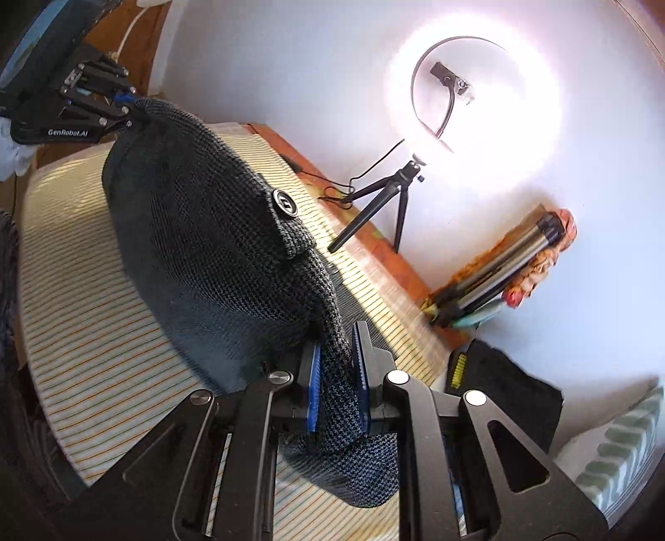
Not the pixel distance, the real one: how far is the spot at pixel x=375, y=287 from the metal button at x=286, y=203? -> 33.9cm
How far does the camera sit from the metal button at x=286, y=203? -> 11.7cm
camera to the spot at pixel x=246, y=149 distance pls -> 50.2cm
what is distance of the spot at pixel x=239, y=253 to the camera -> 11.7cm
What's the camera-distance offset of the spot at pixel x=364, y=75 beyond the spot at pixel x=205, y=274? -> 30.0cm
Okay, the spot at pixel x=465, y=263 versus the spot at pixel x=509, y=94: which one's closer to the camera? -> The spot at pixel x=509, y=94
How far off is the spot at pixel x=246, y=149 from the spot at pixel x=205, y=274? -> 47.1cm
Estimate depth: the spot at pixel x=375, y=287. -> 43.6cm
